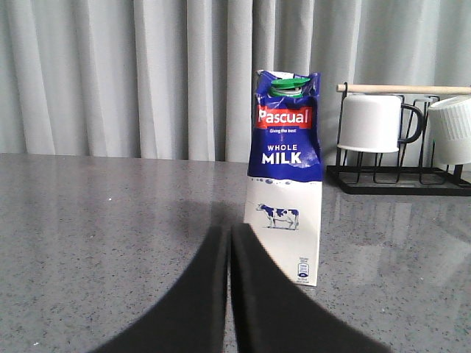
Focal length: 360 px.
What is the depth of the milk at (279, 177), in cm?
32.5
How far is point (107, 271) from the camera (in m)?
0.370
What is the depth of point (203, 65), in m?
0.741
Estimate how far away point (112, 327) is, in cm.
29.4
